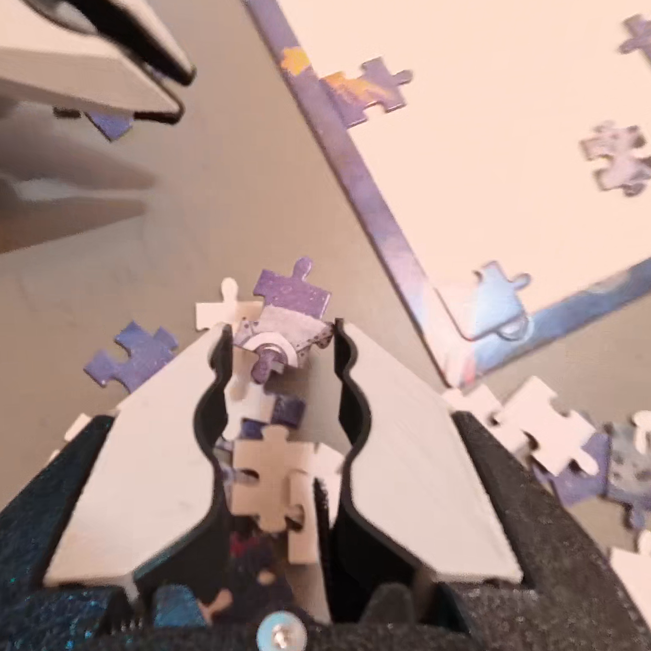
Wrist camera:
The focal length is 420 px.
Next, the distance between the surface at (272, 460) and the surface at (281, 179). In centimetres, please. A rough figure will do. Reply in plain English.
They're about 12 cm apart.

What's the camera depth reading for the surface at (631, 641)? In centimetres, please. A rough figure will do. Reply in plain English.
That's 5 cm.

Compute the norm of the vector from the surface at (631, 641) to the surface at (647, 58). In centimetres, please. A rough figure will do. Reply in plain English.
roughly 28 cm

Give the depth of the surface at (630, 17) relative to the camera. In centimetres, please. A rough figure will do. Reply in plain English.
About 25 cm.

